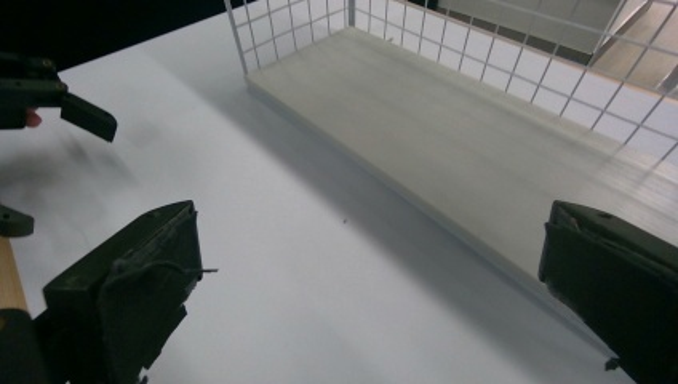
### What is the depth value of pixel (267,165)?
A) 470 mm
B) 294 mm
B

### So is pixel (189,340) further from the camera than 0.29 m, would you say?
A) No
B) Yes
A

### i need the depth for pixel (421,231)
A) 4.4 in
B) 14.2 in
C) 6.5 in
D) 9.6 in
D

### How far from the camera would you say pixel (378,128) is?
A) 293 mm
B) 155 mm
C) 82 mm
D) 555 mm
A

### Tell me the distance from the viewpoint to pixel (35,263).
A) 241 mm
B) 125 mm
A

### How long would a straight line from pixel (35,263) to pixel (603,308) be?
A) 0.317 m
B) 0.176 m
A

